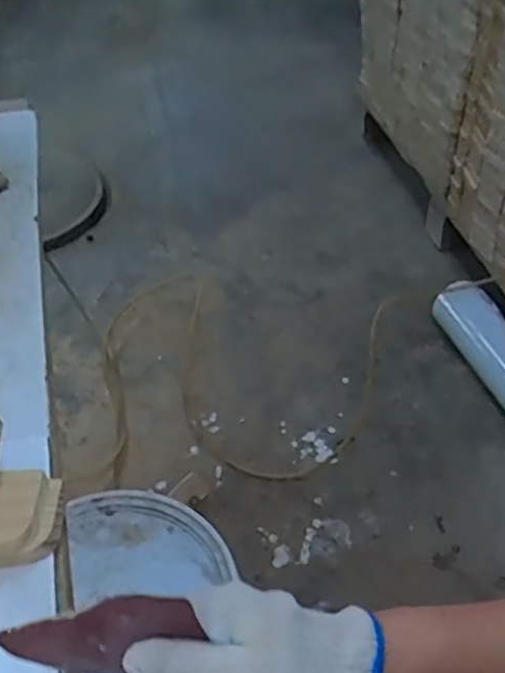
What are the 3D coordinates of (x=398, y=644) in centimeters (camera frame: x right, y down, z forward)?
(7.2, 15.2, 32.5)

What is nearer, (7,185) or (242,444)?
(7,185)

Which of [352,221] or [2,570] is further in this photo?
[352,221]

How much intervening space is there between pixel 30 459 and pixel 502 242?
1.13 m

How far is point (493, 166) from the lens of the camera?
1.34 meters

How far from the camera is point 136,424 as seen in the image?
1351mm

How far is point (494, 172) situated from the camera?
1.34 m

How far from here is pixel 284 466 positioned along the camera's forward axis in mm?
1261

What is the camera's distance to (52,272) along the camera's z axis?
1.45m

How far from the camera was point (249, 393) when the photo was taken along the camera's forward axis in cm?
138.0

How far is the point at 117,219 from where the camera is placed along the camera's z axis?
1795 mm

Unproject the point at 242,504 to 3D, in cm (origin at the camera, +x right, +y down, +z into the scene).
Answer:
(-1.8, 29.5, 120.4)

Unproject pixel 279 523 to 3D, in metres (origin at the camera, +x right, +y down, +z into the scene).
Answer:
(0.046, 0.322, 1.176)

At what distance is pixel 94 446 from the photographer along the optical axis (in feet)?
4.38

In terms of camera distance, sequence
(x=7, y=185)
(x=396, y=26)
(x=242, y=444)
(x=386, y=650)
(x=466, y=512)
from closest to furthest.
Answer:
(x=386, y=650), (x=7, y=185), (x=466, y=512), (x=242, y=444), (x=396, y=26)

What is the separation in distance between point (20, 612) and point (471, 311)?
1.15 m

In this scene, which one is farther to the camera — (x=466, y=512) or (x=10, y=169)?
(x=466, y=512)

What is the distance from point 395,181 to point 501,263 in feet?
1.62

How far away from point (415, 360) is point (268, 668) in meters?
1.15

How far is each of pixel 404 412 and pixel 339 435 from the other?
13.5 cm

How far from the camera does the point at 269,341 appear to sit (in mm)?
1483

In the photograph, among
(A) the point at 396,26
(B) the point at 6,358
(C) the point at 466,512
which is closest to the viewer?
(B) the point at 6,358

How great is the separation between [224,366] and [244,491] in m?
0.30
